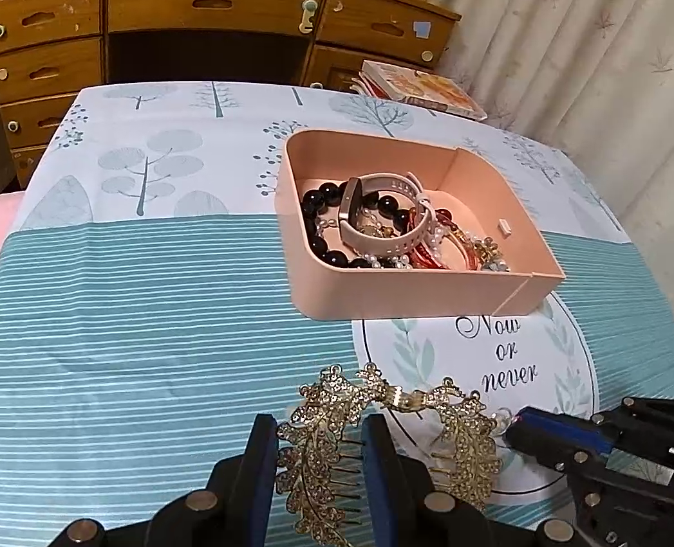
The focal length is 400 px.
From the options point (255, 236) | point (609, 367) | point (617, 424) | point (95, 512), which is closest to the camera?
point (95, 512)

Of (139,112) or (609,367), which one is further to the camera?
(139,112)

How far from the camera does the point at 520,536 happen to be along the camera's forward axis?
0.064 metres

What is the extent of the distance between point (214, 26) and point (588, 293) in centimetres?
89.8

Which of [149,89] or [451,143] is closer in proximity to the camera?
[149,89]

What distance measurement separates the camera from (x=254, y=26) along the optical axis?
78.6 centimetres

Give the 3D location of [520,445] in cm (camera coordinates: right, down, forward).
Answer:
(10.2, 9.0, 18.5)

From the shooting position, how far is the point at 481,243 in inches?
11.30

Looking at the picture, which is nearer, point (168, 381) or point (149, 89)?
point (168, 381)

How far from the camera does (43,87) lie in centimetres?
71.9

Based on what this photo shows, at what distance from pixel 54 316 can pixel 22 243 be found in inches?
2.75

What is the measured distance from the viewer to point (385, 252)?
0.783 ft

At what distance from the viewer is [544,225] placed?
36.8 centimetres

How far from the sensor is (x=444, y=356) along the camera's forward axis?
0.753 feet

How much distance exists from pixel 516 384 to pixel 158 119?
351mm

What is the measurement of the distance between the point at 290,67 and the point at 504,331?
911 mm

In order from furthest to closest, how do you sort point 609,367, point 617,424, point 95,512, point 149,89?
1. point 149,89
2. point 609,367
3. point 617,424
4. point 95,512

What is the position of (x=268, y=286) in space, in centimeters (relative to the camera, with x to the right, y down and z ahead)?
(-4.0, 0.8, 22.7)

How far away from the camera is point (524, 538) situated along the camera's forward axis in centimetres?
6.3

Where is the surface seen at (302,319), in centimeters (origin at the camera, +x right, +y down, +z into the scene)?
(-1.9, 2.5, 22.0)

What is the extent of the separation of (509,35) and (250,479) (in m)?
1.004

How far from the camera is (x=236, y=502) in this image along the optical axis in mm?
72

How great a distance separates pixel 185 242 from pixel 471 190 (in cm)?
23.4
